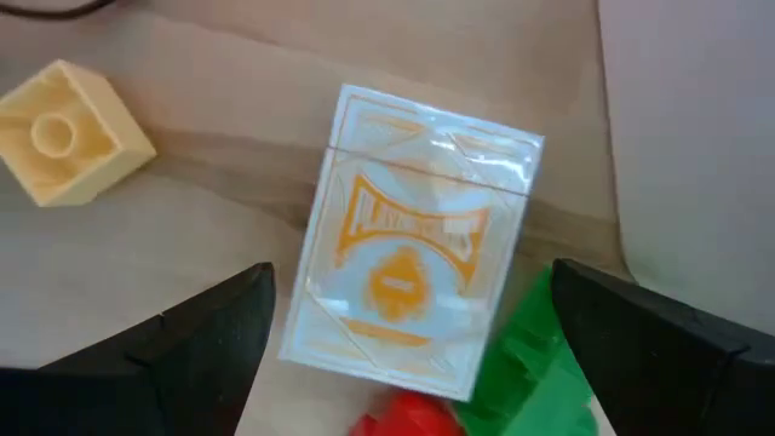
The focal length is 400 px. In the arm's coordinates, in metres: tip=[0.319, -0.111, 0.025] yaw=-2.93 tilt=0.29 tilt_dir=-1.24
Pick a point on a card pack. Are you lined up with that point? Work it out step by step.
Card pack: at (412, 248)
Where the gripper would land: (420, 269)
Gap right in the picture ~ -0.003 m
Gap up in the picture ~ 0.007 m
Picture right, in the arm's axes = (cos(yaw), sin(yaw)) = (cos(-2.93), sin(-2.93)) = (-0.978, -0.210)
Picture up, in the arm's axes = (-sin(yaw), cos(yaw)) = (0.210, -0.978)
Move = gap right * picture right + gap up * picture up = -0.003 * (-0.978, -0.210) + 0.007 * (0.210, -0.978) = (0.004, -0.006) m
New position = tip + move = (0.319, -0.111) + (0.004, -0.006) = (0.323, -0.117) m
Distance to move = sqrt(0.004**2 + (-0.006)**2) = 0.007 m
Lined up (within 0.02 m)? 0.007 < 0.02, so yes
